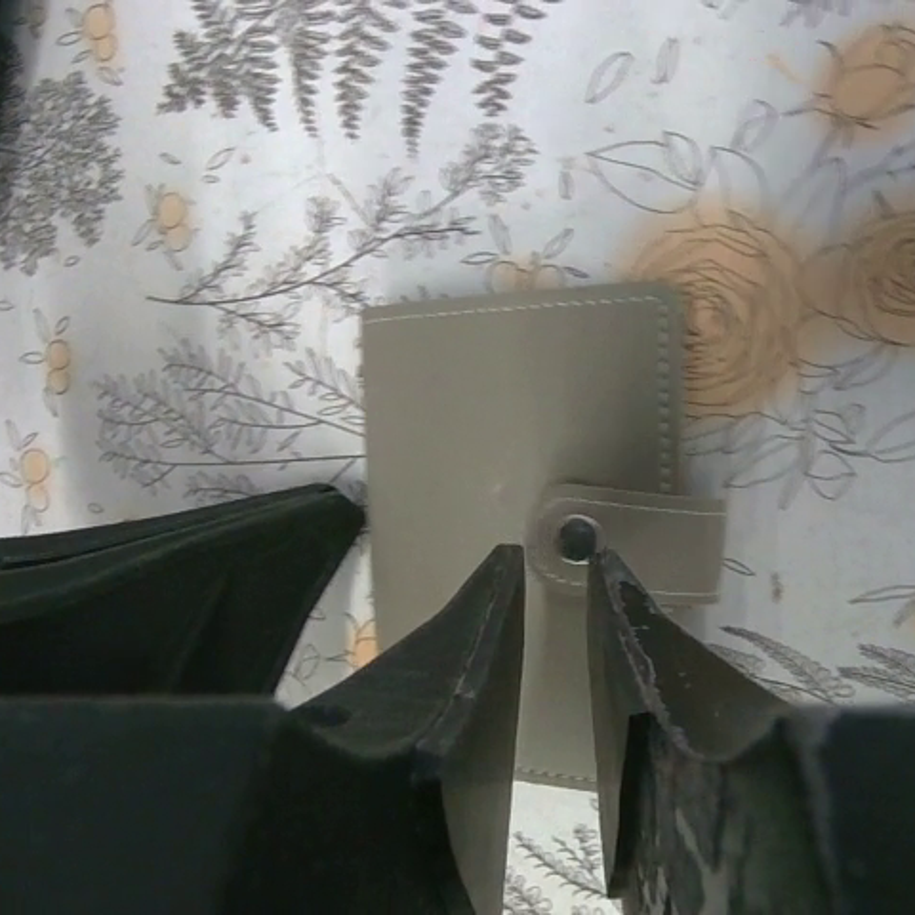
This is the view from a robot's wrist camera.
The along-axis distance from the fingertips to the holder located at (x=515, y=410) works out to 3.9 centimeters.
